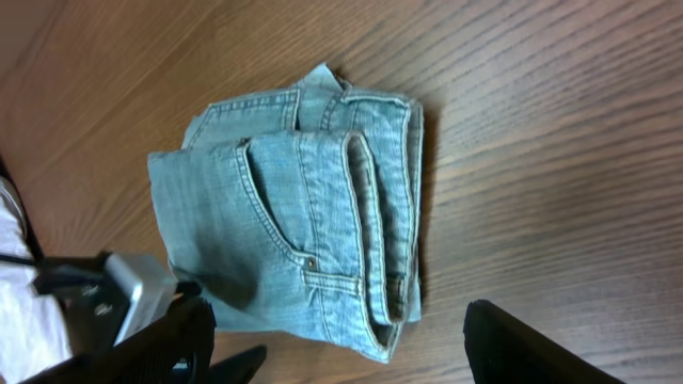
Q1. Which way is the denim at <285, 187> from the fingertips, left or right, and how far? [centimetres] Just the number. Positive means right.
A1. -4.0

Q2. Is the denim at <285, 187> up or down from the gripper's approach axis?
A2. down

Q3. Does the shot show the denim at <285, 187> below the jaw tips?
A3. no

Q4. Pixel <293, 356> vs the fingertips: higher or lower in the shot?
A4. lower

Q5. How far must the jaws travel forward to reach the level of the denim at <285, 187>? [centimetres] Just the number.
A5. 16.0

